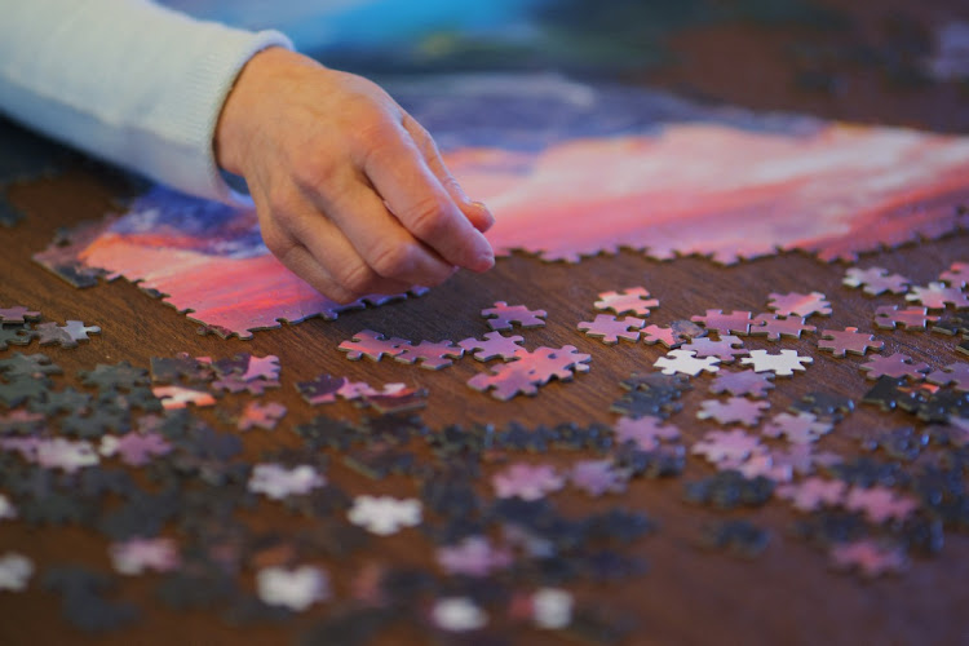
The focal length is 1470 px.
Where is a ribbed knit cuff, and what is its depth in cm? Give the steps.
Position in the image: (211, 105)
Edges: (191, 193), (237, 30)
Apparent size = sqrt((237 - 191)^2 + (193 - 30)^2) = 169 px
Physical size ≈ 8.8 cm
Depth = focal length * physical size / apparent size = 1470 * 8.8 / 169 = 76.5 cm
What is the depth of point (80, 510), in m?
0.58
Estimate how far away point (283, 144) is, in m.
0.70
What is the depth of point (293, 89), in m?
0.72
